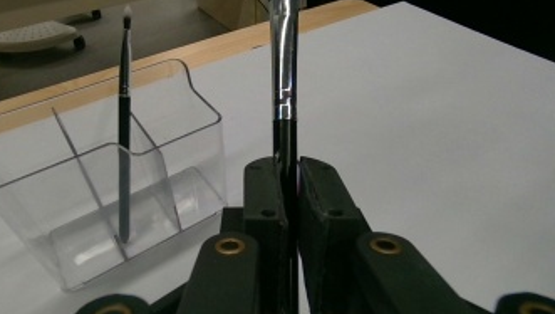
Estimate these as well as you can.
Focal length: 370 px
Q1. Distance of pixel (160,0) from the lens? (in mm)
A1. 2155mm

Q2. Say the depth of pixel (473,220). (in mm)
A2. 282mm

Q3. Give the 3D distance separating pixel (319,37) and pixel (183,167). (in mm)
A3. 337mm

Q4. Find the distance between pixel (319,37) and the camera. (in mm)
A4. 493mm

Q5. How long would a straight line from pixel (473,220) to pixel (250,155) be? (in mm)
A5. 182mm

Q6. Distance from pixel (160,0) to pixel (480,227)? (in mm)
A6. 2288mm

